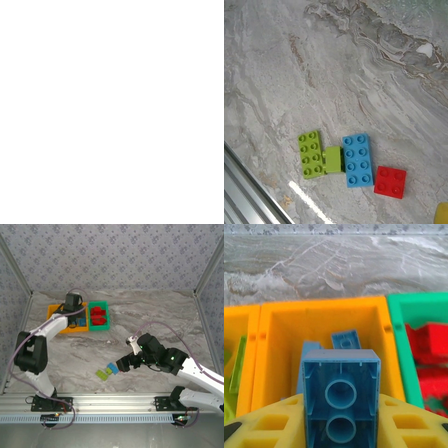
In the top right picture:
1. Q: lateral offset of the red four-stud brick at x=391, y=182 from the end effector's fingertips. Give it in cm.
right 7.3 cm
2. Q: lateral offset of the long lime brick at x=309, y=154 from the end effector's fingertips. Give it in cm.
left 2.2 cm
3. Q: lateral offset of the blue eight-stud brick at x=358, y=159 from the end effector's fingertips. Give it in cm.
right 3.9 cm
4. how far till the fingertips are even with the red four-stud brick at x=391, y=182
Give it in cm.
roughly 12.7 cm
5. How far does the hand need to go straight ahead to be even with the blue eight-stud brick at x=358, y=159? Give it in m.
roughly 0.155 m
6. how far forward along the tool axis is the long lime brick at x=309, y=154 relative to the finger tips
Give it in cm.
roughly 19.0 cm
